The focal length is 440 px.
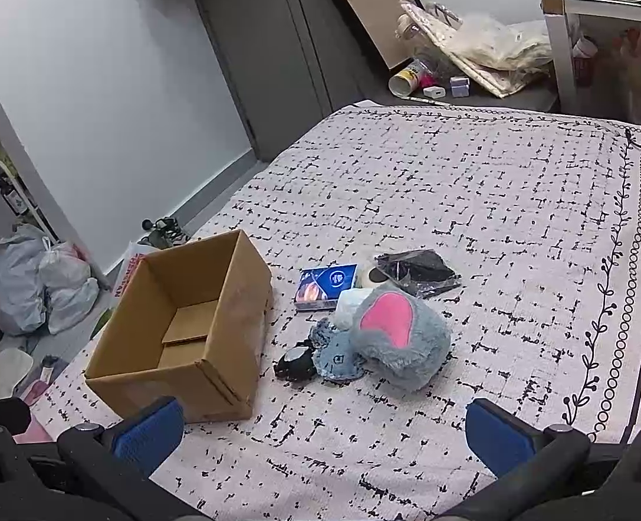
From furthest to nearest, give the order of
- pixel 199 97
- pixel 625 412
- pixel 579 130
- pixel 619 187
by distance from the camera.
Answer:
pixel 199 97 → pixel 579 130 → pixel 619 187 → pixel 625 412

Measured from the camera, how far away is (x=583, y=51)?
2.478 feet

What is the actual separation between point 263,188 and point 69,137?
0.991 meters

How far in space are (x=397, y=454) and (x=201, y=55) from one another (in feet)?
5.855

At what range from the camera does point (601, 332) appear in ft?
1.173

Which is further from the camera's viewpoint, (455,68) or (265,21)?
(265,21)

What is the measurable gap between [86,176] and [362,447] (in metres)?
1.440

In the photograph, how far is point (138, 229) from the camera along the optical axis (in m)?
1.616

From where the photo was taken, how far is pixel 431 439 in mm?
334

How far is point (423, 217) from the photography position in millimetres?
572

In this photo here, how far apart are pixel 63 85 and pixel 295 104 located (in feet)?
2.976

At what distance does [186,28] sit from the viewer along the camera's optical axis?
158.0cm

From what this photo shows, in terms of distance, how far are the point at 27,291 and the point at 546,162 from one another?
65.85 inches

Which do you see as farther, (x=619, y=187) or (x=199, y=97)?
(x=199, y=97)

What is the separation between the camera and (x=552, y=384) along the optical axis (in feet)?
1.100

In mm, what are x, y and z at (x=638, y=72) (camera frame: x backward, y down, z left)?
(-772, -462, -745)

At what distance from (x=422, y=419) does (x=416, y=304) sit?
0.099 metres

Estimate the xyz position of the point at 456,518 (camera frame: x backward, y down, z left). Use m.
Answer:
(-0.056, 0.038, -0.020)

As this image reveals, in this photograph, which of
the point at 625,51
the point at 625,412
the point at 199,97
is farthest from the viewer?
the point at 199,97

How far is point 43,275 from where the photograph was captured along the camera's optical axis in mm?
1385

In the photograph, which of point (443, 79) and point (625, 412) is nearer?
point (625, 412)

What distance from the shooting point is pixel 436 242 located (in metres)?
0.525

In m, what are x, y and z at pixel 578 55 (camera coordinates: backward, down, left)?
(-0.755, -0.451, -0.547)
